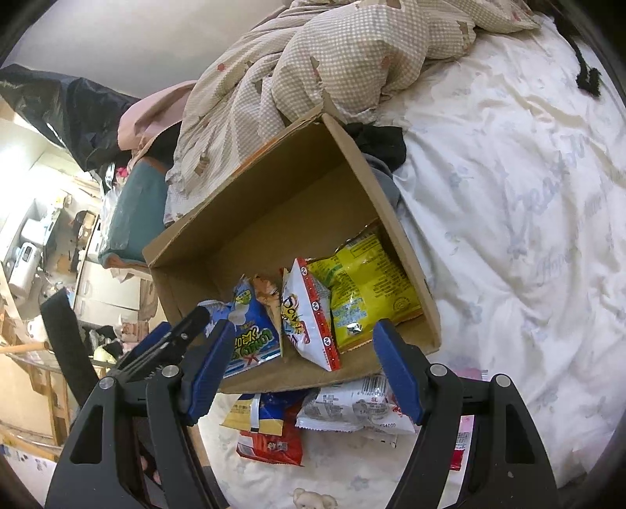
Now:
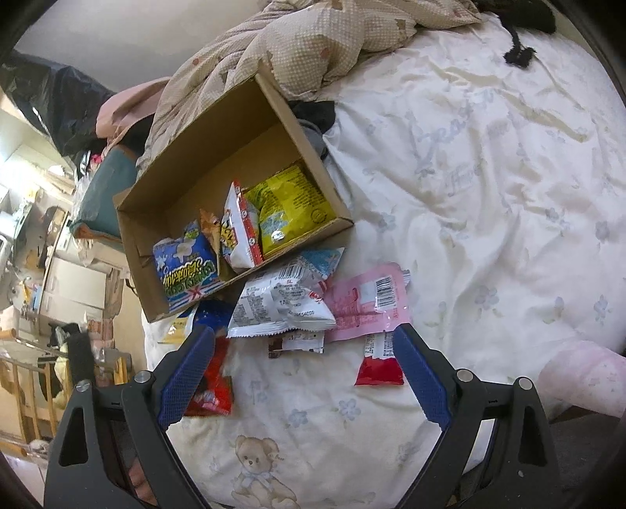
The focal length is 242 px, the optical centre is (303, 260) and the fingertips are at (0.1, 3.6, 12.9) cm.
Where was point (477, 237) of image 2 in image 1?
[556, 339]
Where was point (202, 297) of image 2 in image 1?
[263, 374]
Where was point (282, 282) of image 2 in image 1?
[365, 399]
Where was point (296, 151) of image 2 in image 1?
[376, 216]
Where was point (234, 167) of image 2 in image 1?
[292, 219]
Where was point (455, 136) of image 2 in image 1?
[548, 204]
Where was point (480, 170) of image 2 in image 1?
[571, 257]
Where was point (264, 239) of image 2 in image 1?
[338, 330]
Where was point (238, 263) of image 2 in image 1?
[309, 358]
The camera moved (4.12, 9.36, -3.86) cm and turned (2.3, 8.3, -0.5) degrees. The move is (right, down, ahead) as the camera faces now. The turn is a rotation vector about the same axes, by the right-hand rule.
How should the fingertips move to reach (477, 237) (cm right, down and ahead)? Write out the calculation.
Match in image 1: (556, 339)
Lens distortion: too large to triangulate
Depth ≈ 17.2 cm
Right of the camera ≈ 15.4 cm
Down from the camera ≈ -2.0 cm
Offset = (right, down, depth) - fingertips = (15.4, -2.0, 17.2) - (0.1, 3.6, 12.9) = (15.3, -5.6, 4.3) cm
Would the fingertips close on that exact spot? no
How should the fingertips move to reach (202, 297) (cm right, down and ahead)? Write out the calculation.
Match in image 1: (263, 374)
Lens distortion: too large to triangulate
Depth ≈ 23.8 cm
Right of the camera ≈ -10.7 cm
Down from the camera ≈ 4.0 cm
Offset = (right, down, depth) - fingertips = (-10.7, 4.0, 23.8) - (0.1, 3.6, 12.9) = (-10.8, 0.4, 10.9) cm
Would the fingertips close on that exact spot? no
